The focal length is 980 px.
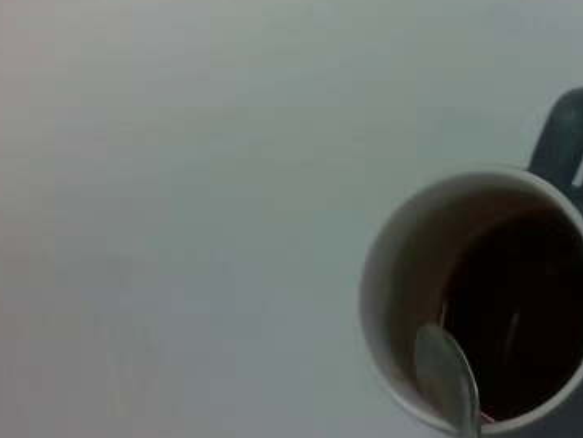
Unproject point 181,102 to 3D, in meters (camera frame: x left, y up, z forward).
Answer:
(0.052, 0.056, 0.468)

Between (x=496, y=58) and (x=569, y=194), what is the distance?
0.096 metres

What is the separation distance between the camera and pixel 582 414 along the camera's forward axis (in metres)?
0.348

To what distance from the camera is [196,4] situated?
47.6 cm

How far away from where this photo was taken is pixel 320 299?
1.346 feet

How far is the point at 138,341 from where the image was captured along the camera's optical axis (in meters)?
0.455

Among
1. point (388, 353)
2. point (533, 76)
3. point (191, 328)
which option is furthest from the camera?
point (191, 328)

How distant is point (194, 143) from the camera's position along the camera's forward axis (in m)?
0.460

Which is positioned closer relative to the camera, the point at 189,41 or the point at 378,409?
the point at 378,409

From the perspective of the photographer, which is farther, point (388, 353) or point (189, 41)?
point (189, 41)

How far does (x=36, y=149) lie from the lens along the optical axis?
512 mm

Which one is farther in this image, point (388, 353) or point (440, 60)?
point (440, 60)

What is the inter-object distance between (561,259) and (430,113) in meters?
0.083

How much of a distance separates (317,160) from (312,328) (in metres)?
0.072

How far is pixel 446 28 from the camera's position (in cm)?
40.3

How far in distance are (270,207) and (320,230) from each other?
0.028 metres

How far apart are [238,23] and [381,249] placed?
184 millimetres

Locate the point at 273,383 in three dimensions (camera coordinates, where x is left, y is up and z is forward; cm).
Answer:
(0.7, -6.9, 41.4)

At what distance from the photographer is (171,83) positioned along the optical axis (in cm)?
47.4

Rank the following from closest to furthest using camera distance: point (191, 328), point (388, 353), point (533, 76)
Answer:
point (388, 353) → point (533, 76) → point (191, 328)

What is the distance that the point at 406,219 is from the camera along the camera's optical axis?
31.9 centimetres

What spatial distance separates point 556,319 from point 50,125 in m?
0.282

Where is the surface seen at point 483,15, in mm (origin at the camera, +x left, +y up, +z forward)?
(-78, 82, 395)
